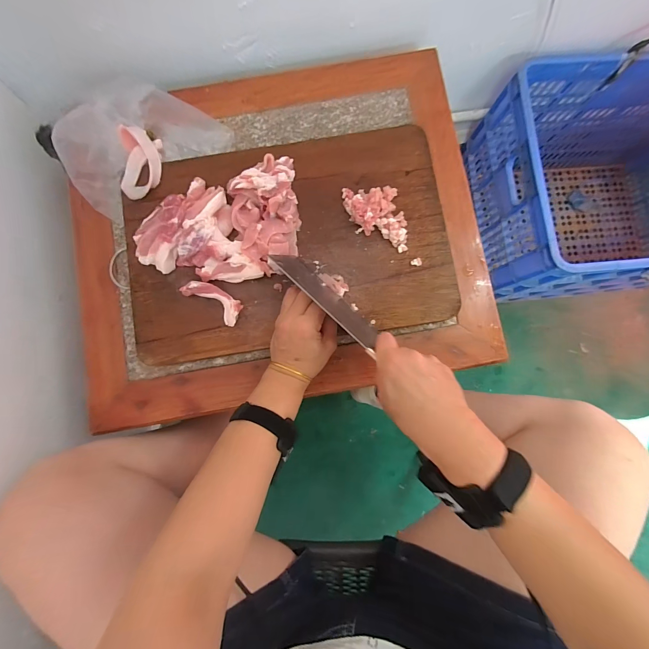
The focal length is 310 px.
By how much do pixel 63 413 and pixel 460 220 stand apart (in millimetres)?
733

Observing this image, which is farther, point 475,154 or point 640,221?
point 640,221

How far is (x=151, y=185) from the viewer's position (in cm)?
45.6

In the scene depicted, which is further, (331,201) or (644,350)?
(644,350)

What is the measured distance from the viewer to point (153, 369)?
0.469m

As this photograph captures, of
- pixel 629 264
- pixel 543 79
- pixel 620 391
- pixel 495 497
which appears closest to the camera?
pixel 495 497

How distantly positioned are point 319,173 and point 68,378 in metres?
0.570

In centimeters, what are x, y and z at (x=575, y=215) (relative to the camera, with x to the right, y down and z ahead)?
(78.1, -34.0, 96.3)

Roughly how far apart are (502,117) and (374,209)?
0.458 metres

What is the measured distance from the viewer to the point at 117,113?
0.479 metres

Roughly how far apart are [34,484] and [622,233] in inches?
58.23

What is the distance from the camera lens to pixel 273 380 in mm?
381

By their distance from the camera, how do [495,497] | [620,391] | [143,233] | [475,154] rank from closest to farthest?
[495,497] < [143,233] < [475,154] < [620,391]

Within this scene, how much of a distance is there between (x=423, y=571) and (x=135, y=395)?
471mm

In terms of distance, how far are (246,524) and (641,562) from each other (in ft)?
3.963

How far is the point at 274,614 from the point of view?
14.48 inches

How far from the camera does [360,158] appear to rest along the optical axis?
461 mm

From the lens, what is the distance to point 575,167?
991mm

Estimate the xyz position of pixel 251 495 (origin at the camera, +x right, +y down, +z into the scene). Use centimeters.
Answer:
(-6.7, 15.7, 28.4)

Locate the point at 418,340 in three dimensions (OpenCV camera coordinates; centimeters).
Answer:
(14.1, 2.4, 46.1)

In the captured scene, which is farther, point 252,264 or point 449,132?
point 449,132

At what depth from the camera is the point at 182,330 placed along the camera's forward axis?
43.8 centimetres

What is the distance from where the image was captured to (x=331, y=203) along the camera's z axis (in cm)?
45.2
